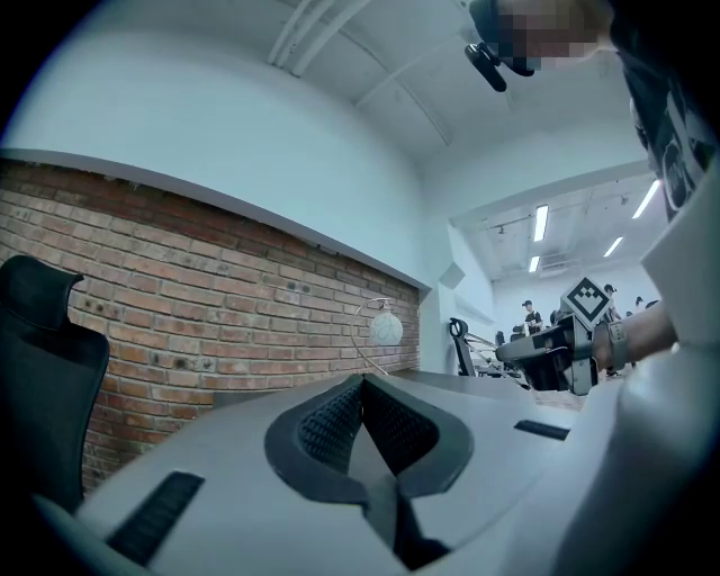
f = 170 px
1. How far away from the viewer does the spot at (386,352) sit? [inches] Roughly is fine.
Approx. 43 inches
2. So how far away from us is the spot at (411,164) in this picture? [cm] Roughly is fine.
Approx. 179 centimeters
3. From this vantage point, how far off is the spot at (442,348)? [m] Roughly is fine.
Approx. 1.27 meters
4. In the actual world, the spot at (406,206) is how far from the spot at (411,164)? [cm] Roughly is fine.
Approx. 92 centimeters
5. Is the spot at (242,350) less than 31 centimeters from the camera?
Nope
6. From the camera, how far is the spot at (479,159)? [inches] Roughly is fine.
Approx. 53 inches
